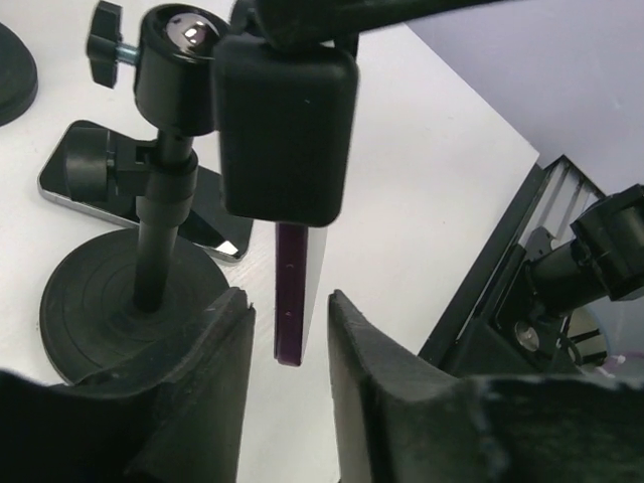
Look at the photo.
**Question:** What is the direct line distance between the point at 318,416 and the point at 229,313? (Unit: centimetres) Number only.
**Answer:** 20.3

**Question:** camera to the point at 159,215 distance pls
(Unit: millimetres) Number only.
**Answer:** 162

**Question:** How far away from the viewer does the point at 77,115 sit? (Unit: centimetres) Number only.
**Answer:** 31.9

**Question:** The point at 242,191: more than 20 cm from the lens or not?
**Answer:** no

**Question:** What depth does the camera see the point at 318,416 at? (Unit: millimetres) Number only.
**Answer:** 290

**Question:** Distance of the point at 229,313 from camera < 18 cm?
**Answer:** yes

